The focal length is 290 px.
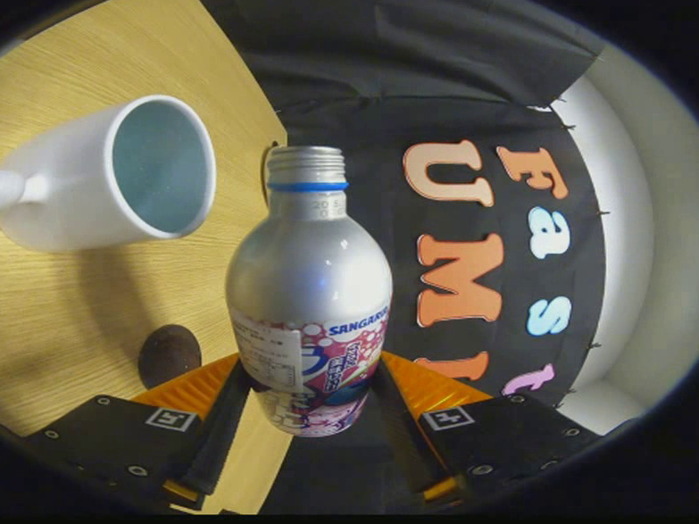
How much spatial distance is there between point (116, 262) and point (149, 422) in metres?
0.178

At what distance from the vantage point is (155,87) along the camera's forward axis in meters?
0.192

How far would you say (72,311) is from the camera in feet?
0.393

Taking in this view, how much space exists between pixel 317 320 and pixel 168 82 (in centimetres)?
33.5

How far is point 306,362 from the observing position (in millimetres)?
102

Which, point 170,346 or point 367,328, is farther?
point 170,346

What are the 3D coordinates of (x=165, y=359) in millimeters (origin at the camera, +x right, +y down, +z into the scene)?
(-174, 114, 223)

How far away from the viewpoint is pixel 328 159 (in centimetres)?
9.4

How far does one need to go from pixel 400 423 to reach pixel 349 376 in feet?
0.112

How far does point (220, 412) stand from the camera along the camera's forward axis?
3.33 inches

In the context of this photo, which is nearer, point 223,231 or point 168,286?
point 168,286

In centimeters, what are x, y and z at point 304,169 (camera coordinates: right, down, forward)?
(-1.4, -3.6, 9.2)

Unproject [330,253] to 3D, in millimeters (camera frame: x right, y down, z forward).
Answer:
(-6, -3, 96)

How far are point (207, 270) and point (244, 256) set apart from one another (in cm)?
28.2

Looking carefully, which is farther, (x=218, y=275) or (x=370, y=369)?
(x=218, y=275)

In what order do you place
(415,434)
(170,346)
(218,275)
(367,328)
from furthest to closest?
(218,275), (170,346), (367,328), (415,434)

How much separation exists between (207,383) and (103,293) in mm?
136

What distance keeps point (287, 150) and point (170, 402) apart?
0.384 feet

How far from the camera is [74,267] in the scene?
0.125m

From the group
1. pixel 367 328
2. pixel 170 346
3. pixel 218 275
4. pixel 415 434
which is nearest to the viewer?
pixel 415 434

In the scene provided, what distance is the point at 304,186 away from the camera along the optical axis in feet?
0.305

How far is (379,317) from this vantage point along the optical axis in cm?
11.1

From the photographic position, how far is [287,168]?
0.092m
